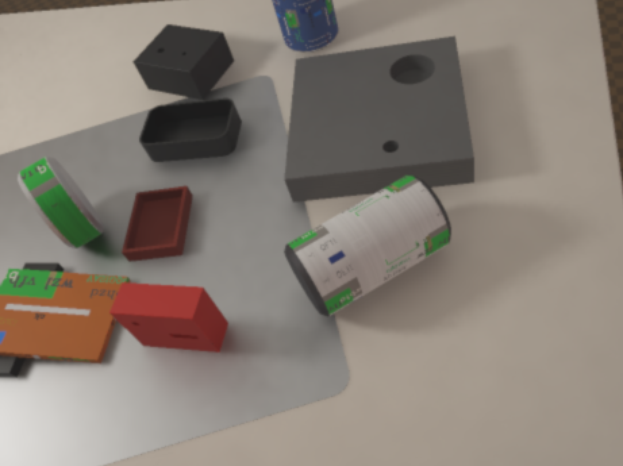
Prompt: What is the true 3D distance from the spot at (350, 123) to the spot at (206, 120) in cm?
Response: 18

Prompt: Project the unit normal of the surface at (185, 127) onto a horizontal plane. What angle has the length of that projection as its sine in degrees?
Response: 1

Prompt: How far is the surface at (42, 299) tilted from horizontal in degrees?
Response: 8

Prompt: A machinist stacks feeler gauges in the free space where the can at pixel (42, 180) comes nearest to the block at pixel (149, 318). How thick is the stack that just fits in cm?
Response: 10

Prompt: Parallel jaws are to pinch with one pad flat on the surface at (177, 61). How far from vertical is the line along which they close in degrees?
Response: 0

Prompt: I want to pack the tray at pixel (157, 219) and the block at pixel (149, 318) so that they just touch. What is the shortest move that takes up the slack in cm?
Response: 6

